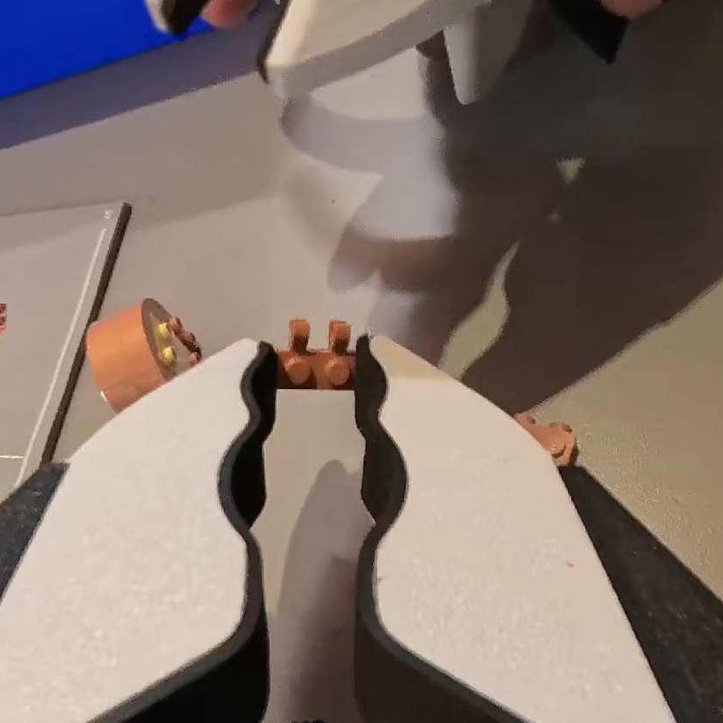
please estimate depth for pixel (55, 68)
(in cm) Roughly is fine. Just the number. 28
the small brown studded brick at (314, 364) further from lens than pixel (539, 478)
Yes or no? yes
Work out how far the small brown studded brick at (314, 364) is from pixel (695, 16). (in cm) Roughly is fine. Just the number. 16
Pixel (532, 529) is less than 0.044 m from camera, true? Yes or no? no
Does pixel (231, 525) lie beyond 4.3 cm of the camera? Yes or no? yes
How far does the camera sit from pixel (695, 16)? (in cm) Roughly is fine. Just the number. 21
